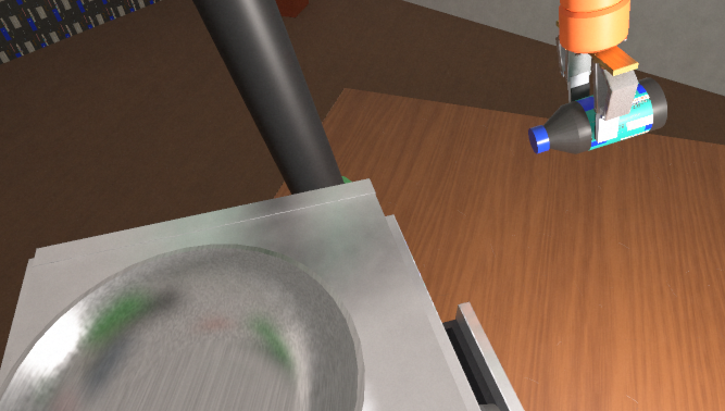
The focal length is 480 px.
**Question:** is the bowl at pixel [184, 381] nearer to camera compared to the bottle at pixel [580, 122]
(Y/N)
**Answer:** Y

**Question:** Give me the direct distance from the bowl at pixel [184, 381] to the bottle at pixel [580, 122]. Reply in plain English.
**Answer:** My estimate is 0.455 metres.

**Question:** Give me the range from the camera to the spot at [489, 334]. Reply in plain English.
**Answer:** Estimated at 0.610 metres.

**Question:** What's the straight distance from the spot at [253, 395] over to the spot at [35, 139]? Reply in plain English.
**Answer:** Just about 2.672 metres.

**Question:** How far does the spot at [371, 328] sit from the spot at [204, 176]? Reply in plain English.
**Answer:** ~2.009 metres

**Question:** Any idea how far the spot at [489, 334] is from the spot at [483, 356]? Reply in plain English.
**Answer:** Just about 0.188 metres.

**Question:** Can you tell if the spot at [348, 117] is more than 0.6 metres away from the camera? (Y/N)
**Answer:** Y

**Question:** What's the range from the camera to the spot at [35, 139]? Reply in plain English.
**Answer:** I'd estimate 2.382 metres.

